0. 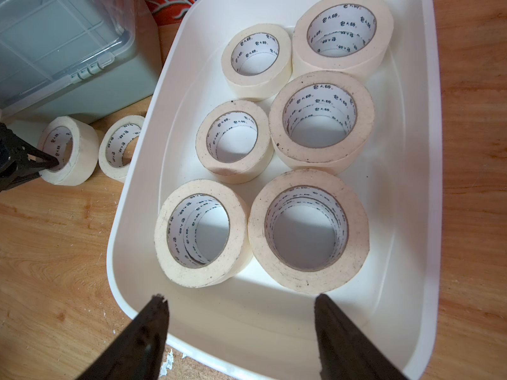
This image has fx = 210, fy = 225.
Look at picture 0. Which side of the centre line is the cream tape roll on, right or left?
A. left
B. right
B. right
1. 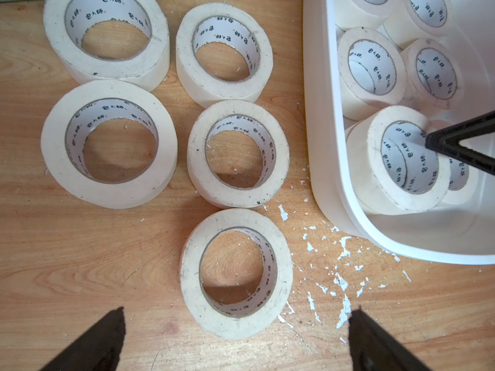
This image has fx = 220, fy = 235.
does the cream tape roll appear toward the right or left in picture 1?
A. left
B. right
A. left
